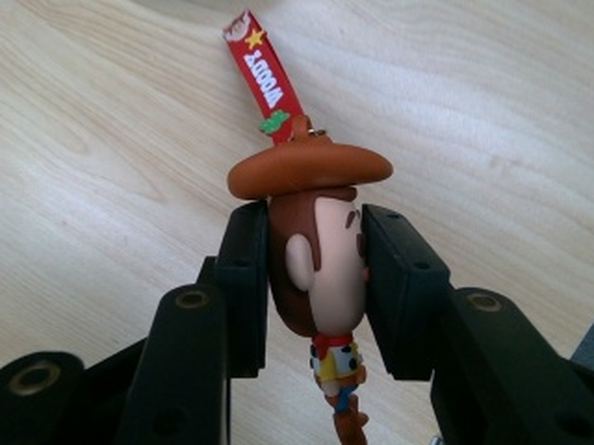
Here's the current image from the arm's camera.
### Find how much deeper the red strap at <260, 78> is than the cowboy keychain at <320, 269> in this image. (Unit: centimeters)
10.3

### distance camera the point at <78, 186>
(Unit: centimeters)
21.1

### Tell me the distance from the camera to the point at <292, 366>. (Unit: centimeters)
21.5

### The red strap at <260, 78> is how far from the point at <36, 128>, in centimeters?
12.6

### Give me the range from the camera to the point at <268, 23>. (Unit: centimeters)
20.9

